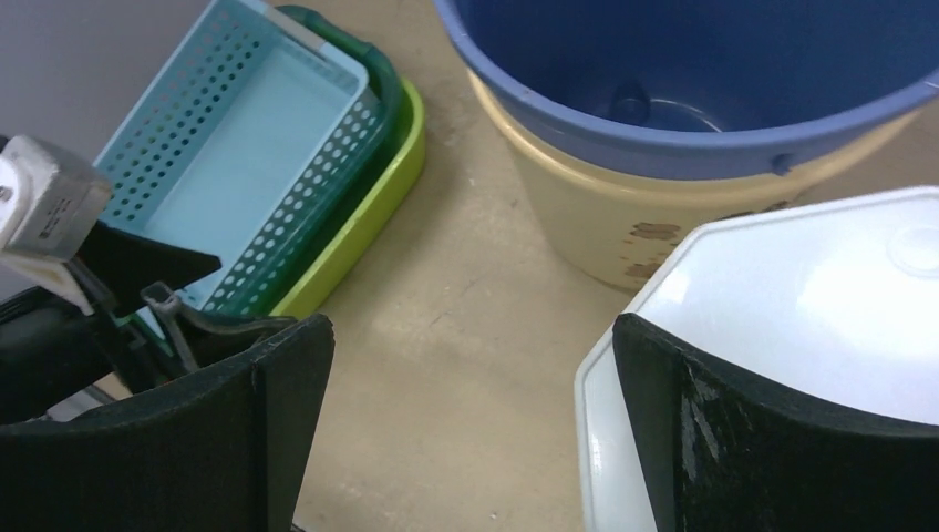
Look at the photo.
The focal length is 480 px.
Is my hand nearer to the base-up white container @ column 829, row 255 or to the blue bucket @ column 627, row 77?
the base-up white container
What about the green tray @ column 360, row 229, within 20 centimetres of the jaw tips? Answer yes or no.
no
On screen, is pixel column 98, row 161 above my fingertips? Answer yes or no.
yes
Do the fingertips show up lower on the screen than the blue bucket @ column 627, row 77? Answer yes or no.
yes
